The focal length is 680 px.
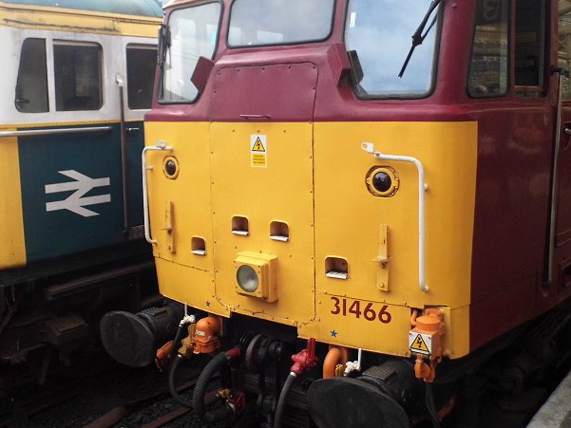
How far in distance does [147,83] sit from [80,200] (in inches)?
51.1

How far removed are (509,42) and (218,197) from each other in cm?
179

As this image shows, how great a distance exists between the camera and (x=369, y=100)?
137 inches

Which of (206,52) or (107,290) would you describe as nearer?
(206,52)

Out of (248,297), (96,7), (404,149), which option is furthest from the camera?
(96,7)

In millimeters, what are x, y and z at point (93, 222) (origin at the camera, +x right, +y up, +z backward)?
(-1643, -75, -5728)

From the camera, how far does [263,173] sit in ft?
12.5

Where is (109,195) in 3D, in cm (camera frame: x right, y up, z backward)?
(-154, 16, -584)

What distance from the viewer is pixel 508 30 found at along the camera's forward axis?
11.6ft

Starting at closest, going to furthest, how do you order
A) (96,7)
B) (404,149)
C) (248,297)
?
(404,149) < (248,297) < (96,7)

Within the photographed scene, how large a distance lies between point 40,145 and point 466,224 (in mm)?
3438

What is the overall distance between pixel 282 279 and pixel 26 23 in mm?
3011

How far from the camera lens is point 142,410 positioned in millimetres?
5634

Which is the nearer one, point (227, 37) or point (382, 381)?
point (382, 381)

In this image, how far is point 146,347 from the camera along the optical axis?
432 centimetres

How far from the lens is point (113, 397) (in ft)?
19.6

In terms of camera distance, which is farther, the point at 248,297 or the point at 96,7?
the point at 96,7

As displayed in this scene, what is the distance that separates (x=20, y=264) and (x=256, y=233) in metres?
2.33

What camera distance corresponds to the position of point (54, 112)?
210 inches

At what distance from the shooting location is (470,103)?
333 centimetres

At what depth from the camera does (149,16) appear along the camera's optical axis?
6117 mm

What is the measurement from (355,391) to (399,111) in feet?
4.48

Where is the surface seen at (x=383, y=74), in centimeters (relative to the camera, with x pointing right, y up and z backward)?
(50, 71, -348)
